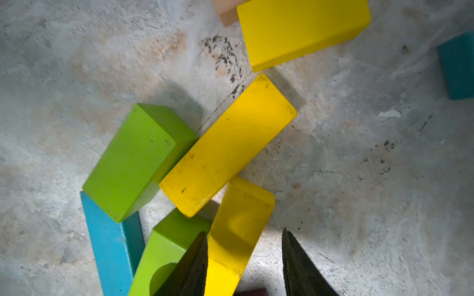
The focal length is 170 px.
<question>Which direction, right or left, would a robot push the blue block located at x=117, y=242 to get it to the yellow block located at x=260, y=112? Answer in JSON.</question>
<answer>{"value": "right"}</answer>
<question>Does the yellow block located at x=260, y=112 span less than 51 mm in width? Answer in JSON.</question>
<answer>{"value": true}</answer>
<question>Considering only the image's vertical axis, to reach the blue block located at x=117, y=242, which way does the yellow block located at x=260, y=112 need to move? Answer in JSON.</question>
<answer>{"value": "down"}</answer>
